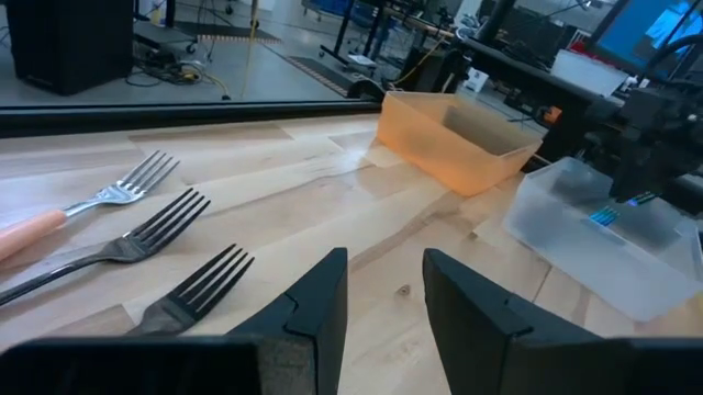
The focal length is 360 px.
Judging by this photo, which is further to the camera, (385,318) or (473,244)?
(473,244)

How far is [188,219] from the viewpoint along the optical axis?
0.244 meters

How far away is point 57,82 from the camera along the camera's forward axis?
1911 millimetres

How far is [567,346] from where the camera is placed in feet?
0.151

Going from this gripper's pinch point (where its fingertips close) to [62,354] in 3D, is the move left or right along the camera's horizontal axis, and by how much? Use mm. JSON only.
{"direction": "left", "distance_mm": 39}

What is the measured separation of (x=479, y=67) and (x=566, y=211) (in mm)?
841

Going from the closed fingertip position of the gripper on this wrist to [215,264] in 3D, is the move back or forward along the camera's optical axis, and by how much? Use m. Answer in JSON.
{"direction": "forward", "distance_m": 0.115}

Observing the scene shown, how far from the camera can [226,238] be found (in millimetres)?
259

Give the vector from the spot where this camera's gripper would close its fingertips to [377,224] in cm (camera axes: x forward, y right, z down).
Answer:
(23.3, 1.2, 0.4)

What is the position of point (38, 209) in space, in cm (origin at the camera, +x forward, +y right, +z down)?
(22.4, -20.1, 0.5)

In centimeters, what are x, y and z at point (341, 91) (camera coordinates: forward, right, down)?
(380.0, -14.5, -116.6)

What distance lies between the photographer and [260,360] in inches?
1.38

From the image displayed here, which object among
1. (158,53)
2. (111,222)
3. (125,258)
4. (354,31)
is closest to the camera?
(125,258)

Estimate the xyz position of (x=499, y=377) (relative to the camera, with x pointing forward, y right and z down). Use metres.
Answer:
(0.063, 0.026, 0.031)

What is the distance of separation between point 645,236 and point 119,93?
2.597 m

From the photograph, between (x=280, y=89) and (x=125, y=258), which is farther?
(x=280, y=89)

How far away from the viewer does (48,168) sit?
10.03 inches

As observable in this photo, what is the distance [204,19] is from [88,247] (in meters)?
4.561

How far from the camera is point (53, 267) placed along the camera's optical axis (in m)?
0.196

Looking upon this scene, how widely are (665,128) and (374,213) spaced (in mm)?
324

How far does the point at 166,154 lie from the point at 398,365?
26.3 cm

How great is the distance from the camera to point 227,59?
11.157ft

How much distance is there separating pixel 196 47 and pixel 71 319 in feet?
12.150

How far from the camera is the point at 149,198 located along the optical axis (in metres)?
0.266

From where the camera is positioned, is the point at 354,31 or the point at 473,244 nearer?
the point at 473,244

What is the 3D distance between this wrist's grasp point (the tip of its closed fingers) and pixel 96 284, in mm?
178

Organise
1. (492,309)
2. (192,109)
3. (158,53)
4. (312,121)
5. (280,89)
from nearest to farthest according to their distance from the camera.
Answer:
(492,309) → (192,109) → (312,121) → (158,53) → (280,89)
